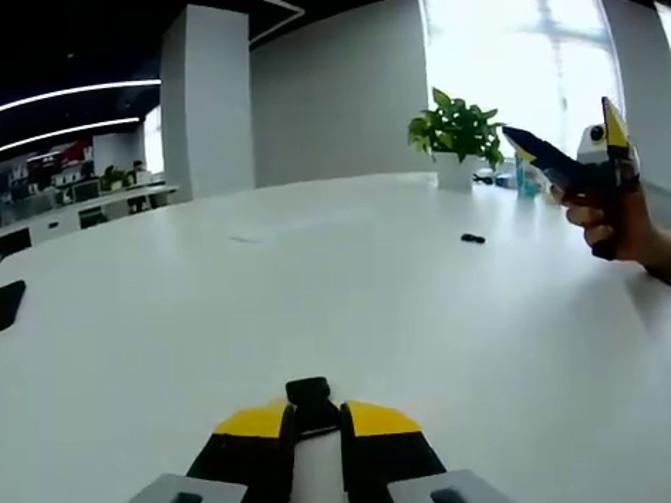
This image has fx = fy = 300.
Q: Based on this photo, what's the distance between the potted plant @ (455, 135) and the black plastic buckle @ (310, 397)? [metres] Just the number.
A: 1.046
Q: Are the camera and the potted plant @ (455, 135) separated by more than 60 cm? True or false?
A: True
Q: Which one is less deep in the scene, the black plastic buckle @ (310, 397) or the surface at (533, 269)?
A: black plastic buckle @ (310, 397)
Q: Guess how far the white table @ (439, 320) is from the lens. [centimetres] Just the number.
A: 19.8
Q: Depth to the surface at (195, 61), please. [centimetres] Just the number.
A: 213.0
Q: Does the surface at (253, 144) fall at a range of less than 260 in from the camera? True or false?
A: True
